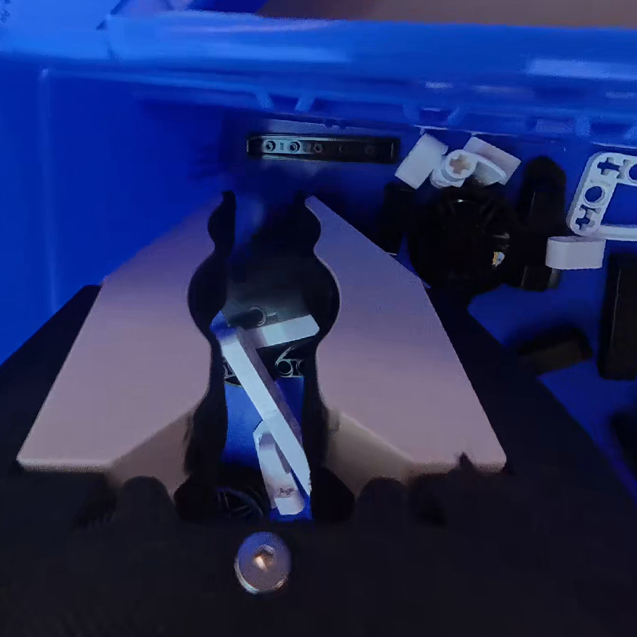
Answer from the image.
Input: What is the distance between the camera and the spot at pixel (633, 297) in centimetres?
Output: roughly 14.2cm
Input: What is the distance between the camera and the spot at pixel (64, 102) in centimetres?
Output: roughly 7.7cm
Input: What is the distance between the camera and the spot at pixel (308, 553) in centimetres?
Output: roughly 5.6cm
Input: What is the distance between the camera and the spot at pixel (308, 399) in centimetres?
Output: roughly 8.1cm
